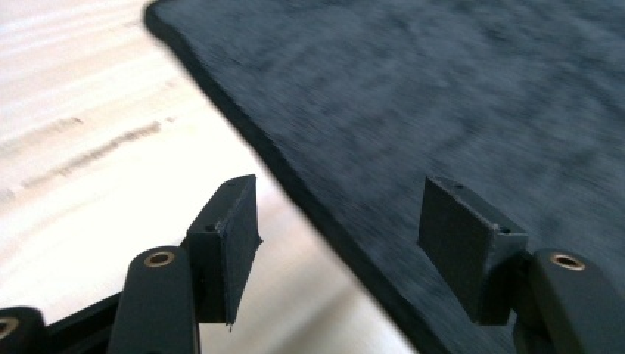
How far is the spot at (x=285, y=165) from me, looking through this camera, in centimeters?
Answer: 16.1
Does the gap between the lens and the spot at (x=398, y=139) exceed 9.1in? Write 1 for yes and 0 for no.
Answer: 0
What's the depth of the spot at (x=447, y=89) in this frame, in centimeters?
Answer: 20.2
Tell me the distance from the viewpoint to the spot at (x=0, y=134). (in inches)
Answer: 5.9
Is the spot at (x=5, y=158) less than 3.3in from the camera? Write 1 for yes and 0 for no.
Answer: 0
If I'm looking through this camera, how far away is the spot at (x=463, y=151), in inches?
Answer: 7.0
